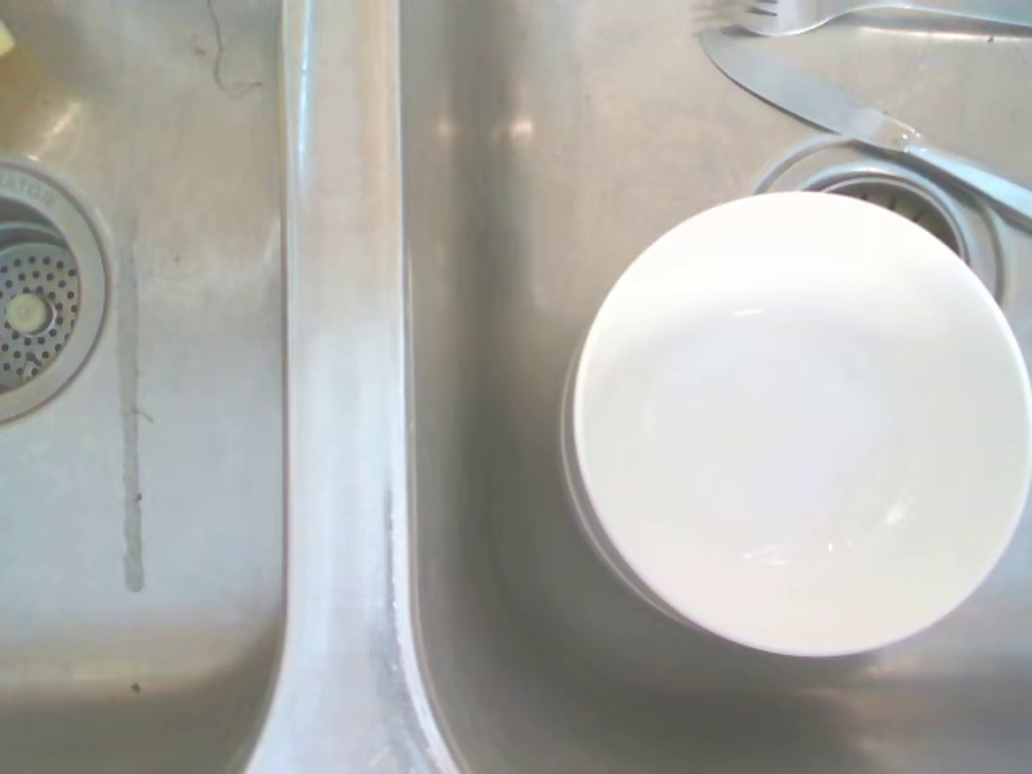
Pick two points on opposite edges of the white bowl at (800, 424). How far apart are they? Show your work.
Physical span: about 14.7 cm
Opposite edges: (799, 192), (799, 655)
Span in the image = 655 - 192 = 463 px
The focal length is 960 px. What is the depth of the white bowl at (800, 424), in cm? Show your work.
Distance = focal length * physical span / span in the image = 960 * 14.7 / 463 = 30.5 cm
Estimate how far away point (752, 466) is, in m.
0.328
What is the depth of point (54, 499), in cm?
40.3
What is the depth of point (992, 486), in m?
0.310
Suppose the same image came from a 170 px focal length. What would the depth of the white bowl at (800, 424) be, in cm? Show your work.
Distance = focal length * physical span / span in the image = 170 * 14.7 / 463 = 5.4 cm
